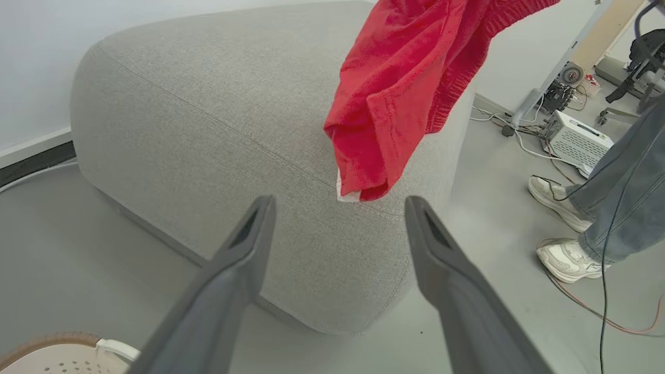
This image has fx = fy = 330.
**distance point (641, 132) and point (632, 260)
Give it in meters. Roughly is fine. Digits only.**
0.47

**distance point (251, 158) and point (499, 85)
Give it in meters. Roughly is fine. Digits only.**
1.35

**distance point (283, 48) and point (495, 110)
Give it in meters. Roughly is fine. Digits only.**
1.24

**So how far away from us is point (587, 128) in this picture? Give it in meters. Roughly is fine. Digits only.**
1.35

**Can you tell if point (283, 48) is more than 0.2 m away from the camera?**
Yes

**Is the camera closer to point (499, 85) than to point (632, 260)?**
No

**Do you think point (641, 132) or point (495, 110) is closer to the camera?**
point (641, 132)

